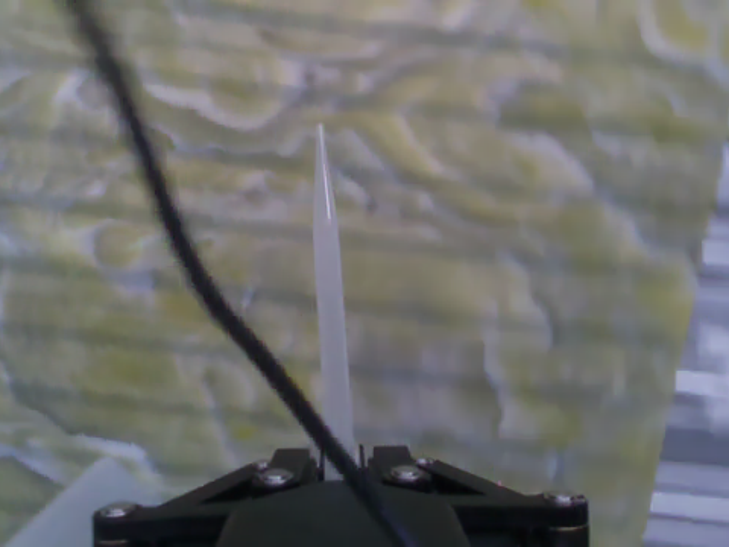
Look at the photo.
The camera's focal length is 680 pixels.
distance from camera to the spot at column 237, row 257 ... 40.9cm
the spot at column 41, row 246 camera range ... 41.5cm
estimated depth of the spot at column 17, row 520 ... 45.0cm
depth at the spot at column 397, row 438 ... 42.3cm
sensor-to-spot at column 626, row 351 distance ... 40.4cm
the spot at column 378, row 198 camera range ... 39.7cm
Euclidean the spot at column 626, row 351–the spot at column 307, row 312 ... 18.9cm
